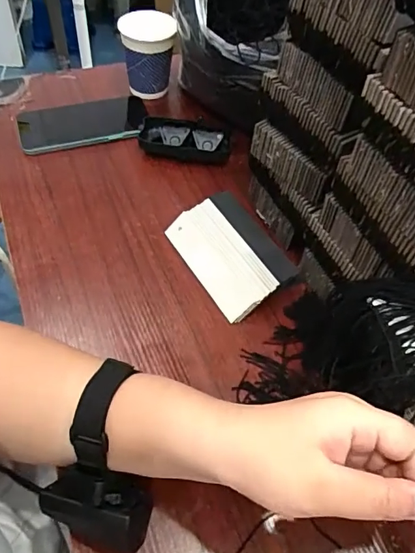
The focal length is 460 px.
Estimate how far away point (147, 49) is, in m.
0.569
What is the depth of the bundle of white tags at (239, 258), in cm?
45.4
